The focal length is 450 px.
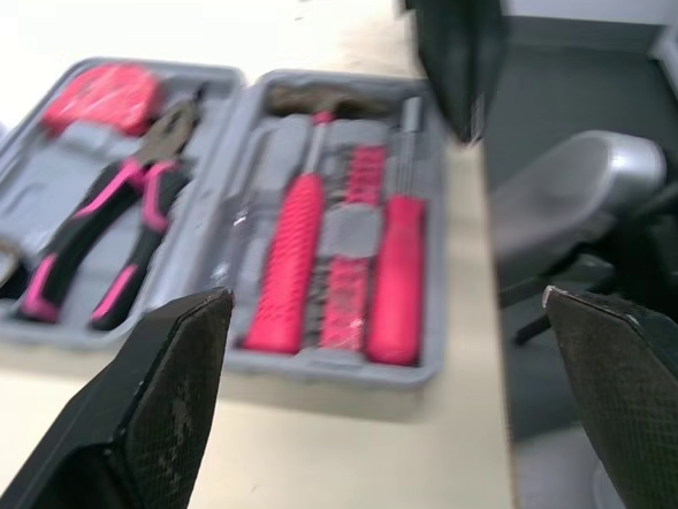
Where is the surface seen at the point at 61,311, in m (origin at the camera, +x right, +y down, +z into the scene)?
(-0.125, 0.026, 0.206)

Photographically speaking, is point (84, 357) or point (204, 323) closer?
point (204, 323)

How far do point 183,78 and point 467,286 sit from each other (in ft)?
0.742

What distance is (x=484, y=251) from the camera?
0.766ft

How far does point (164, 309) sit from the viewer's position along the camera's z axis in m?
0.082

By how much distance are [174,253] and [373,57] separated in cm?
21.6

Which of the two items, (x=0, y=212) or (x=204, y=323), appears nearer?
(x=204, y=323)

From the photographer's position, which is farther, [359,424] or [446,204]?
[446,204]

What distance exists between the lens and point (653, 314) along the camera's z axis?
0.072m

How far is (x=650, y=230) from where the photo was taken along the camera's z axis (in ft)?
0.851

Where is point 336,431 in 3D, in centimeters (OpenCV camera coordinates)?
(-0.1, 7.1, 18.1)

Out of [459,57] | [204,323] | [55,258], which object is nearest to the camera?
[204,323]

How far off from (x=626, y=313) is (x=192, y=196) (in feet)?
0.674

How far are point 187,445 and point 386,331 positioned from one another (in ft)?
0.404

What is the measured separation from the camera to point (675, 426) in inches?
2.41

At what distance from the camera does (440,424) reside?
0.602ft

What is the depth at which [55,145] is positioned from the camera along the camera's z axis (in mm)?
271

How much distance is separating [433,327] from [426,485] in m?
0.062

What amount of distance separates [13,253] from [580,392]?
0.248m

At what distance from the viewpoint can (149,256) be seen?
217mm

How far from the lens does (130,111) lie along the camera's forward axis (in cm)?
27.6

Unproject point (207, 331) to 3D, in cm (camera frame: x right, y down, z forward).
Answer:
(-2.4, 1.4, 8.4)

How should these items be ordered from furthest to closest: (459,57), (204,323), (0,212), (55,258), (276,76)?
(276,76), (0,212), (55,258), (459,57), (204,323)
